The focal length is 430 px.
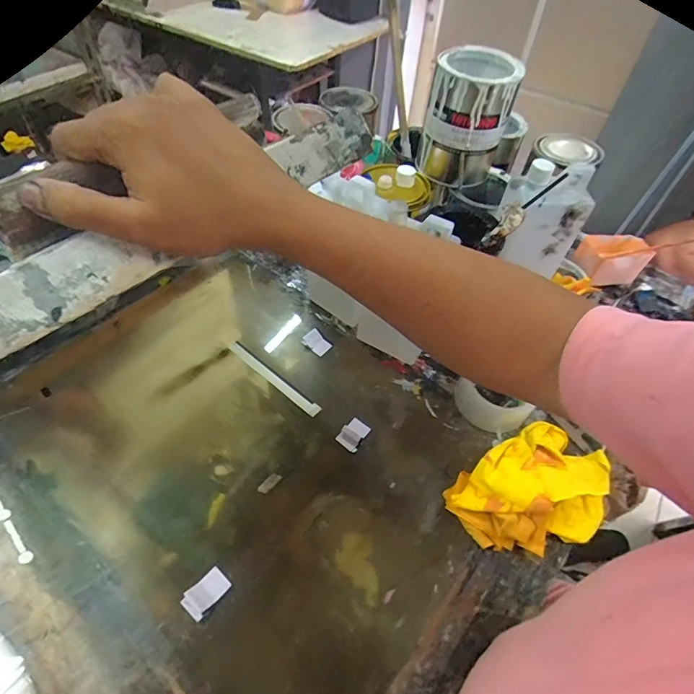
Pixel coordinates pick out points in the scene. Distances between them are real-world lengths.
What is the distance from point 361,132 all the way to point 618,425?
11.50 inches

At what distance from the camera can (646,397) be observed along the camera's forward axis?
0.25 m

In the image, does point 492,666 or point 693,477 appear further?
point 492,666

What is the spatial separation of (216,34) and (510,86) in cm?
142.2

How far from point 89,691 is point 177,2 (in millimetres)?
2081

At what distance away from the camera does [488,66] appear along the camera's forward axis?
22.01 inches

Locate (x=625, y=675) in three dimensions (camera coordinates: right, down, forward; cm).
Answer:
(14.3, 16.9, 22.1)

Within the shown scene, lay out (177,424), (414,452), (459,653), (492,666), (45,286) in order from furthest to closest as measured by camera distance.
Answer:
1. (177,424)
2. (414,452)
3. (459,653)
4. (492,666)
5. (45,286)

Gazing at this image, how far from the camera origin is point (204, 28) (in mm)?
1539

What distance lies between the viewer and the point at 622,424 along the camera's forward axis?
0.26m

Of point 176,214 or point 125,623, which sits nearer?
point 176,214

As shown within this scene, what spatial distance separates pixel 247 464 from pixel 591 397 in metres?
1.10

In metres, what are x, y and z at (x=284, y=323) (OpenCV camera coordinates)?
(-0.095, -0.036, 0.653)

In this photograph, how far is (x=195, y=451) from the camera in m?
1.31

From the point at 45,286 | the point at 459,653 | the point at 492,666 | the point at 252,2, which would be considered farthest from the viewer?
the point at 252,2

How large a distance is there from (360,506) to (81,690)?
352 mm

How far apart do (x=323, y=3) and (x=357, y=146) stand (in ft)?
5.92

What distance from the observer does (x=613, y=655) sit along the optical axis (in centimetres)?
23.5

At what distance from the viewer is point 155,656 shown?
398 millimetres

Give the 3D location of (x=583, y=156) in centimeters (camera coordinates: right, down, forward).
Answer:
(38.9, -31.3, 70.6)

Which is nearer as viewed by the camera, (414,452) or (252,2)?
(414,452)

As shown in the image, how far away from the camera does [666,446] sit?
245 mm

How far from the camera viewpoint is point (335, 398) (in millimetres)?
618
